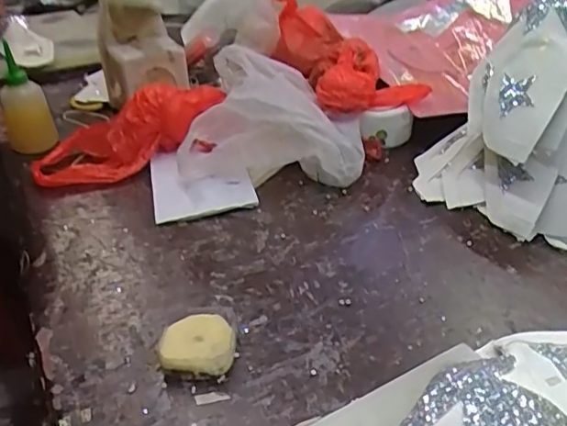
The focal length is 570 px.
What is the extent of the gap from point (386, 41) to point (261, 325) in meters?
0.538

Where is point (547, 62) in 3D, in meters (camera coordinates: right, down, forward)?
(0.289, -0.164, 0.623)

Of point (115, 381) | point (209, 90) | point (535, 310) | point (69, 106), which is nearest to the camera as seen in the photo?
point (115, 381)

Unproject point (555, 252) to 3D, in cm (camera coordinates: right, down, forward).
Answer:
(29.0, 4.2, 60.6)

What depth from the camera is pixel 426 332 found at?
1.693 feet

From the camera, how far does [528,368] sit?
40.8 centimetres

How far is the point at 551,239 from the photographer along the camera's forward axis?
0.610 meters

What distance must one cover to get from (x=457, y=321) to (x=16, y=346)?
3.829ft

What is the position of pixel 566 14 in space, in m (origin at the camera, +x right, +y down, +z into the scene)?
(0.316, -0.222, 0.635)

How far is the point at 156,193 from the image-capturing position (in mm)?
715

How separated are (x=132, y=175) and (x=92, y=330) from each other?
0.293m

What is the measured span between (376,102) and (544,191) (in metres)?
0.276

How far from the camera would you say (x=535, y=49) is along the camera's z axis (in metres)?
0.635

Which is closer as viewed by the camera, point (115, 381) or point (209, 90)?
point (115, 381)

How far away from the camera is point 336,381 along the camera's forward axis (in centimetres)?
47.9

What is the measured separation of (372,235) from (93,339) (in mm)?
314

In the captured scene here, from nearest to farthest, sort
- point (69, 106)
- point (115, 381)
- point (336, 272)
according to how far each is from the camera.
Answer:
1. point (115, 381)
2. point (336, 272)
3. point (69, 106)

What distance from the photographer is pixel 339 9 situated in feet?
3.392

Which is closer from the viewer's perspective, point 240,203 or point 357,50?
point 240,203

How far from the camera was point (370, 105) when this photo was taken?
803mm

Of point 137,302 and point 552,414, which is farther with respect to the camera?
point 137,302

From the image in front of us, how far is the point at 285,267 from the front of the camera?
2.001 ft

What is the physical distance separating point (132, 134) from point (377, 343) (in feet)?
1.562
